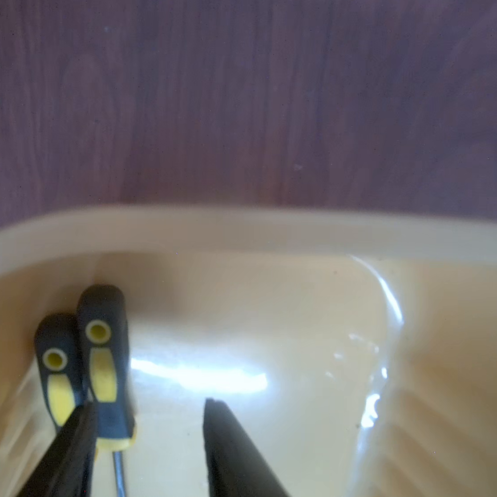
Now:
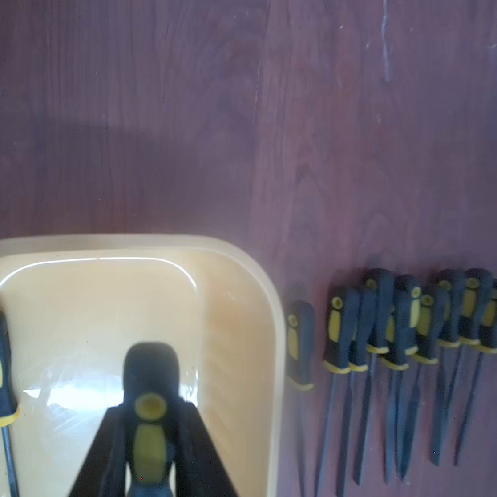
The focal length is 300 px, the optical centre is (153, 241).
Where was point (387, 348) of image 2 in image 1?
out of view
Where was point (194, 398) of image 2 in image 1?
[349, 473]
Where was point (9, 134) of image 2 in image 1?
[96, 11]
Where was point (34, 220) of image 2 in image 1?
[131, 169]
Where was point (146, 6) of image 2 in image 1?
out of view
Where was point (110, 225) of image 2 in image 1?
[256, 184]
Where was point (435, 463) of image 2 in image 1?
out of view
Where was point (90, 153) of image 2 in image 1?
[235, 47]
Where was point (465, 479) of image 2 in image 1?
out of view
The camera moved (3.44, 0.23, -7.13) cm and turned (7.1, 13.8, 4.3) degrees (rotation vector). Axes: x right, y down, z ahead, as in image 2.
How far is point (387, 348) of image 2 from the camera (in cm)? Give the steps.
In image 1: out of view, so can't triangulate
Estimated depth ≈ 23.7 cm
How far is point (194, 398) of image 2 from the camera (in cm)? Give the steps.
In image 1: (349, 473)
Lens distortion: small, but non-square pixels can throw off triangulation
Estimated depth ≈ 20.8 cm
